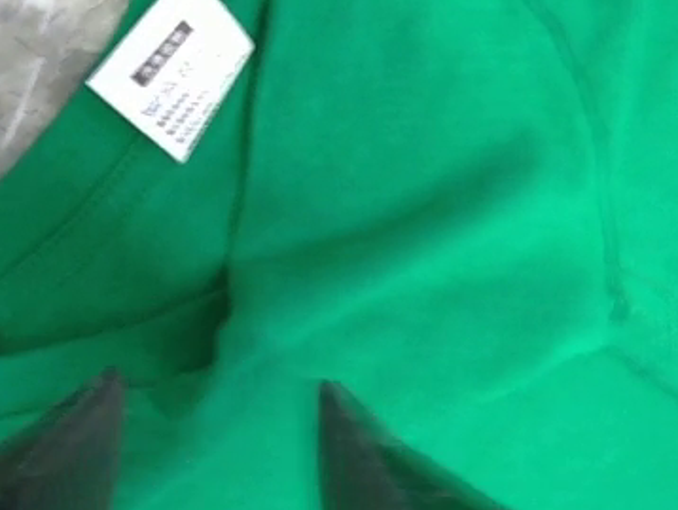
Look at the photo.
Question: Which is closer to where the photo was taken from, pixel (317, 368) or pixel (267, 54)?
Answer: Pixel (267, 54)

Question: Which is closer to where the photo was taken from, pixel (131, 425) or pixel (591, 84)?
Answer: Pixel (131, 425)

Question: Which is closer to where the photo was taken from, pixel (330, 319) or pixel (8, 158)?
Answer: Pixel (8, 158)

